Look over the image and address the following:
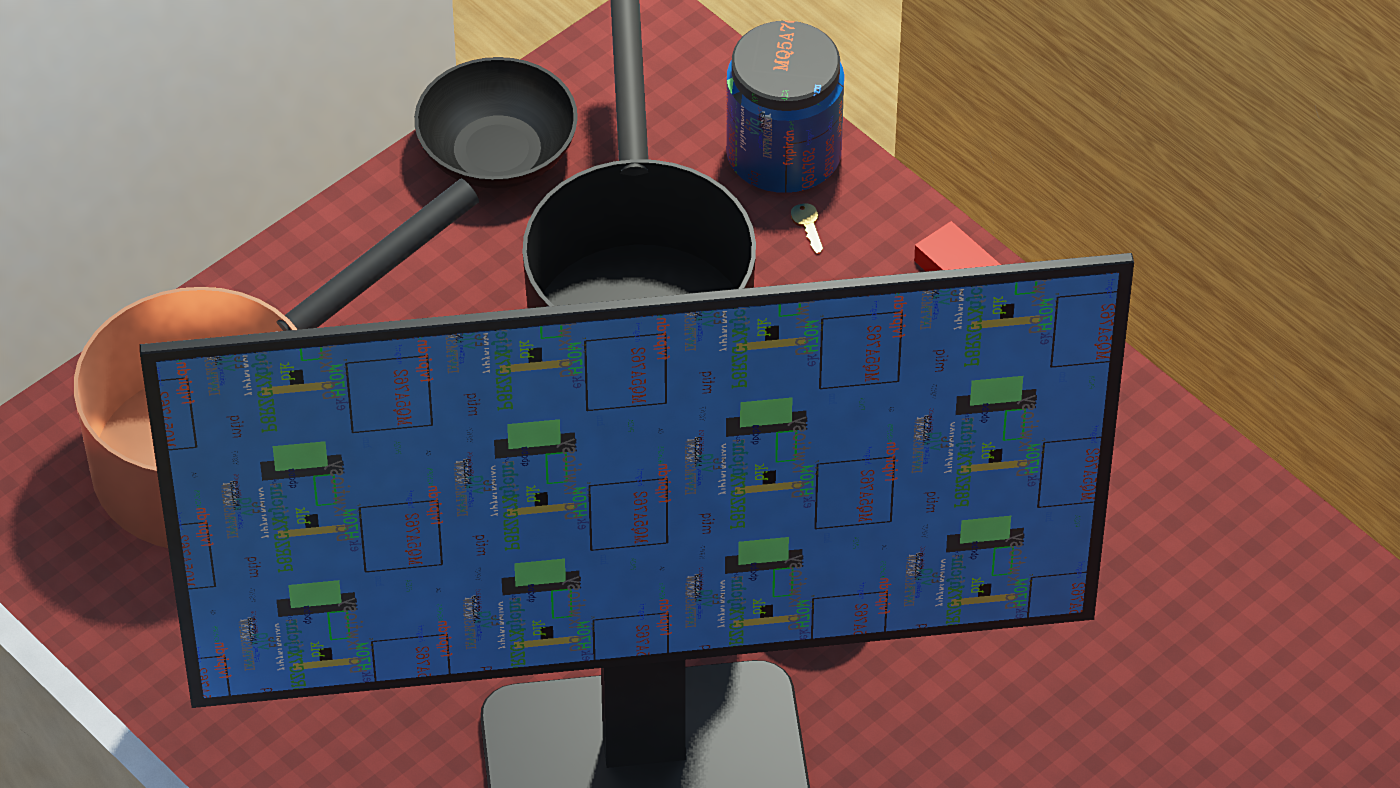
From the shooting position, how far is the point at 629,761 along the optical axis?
10.768 feet

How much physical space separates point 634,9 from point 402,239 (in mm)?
278

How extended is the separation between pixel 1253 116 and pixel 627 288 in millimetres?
561

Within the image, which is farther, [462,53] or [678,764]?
[462,53]

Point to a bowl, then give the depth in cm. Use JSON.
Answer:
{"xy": [496, 121], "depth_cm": 366.2}

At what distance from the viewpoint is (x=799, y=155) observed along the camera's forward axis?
358.3 cm

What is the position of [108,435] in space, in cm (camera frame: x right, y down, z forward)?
(-43.1, 3.0, 347.2)

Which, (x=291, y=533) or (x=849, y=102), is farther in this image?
(x=849, y=102)

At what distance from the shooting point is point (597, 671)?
334.7 cm

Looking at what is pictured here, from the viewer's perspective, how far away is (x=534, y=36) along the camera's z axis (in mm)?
4562

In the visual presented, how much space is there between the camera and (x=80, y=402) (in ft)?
11.130

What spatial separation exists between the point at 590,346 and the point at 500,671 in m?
0.341

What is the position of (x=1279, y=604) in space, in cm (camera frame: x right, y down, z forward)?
(41.2, 15.0, 338.4)

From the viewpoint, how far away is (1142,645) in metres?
3.361

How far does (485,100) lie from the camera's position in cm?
366.5

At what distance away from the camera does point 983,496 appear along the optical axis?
307.4 centimetres

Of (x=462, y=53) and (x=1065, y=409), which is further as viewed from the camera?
(x=462, y=53)

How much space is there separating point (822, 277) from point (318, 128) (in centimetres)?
67.4
